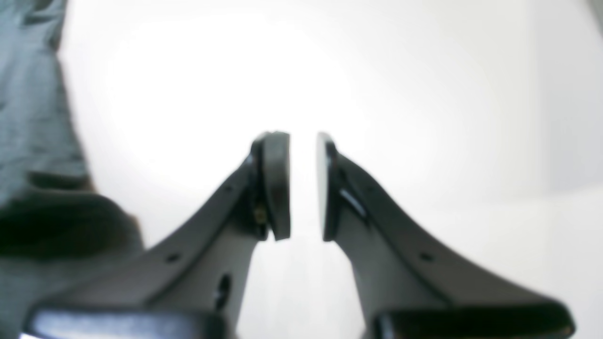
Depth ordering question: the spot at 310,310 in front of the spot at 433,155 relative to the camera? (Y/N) Y
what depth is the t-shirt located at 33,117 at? The t-shirt located at 33,117 sits about 7.5 in away.
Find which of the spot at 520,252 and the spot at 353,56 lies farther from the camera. I think the spot at 353,56.
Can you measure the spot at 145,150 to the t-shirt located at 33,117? Estimated: 3.6 in.
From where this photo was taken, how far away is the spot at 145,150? 7.4 in, roughly.
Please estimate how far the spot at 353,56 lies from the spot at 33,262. roughly 10.8 in
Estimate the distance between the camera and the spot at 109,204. Looks like 6.8 in.
